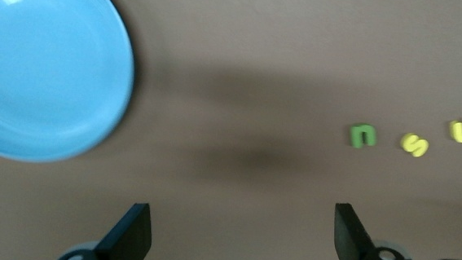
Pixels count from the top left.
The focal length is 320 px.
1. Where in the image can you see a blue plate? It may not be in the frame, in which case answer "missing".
column 57, row 55
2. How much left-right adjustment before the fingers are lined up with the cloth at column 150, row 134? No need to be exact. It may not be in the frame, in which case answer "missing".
missing
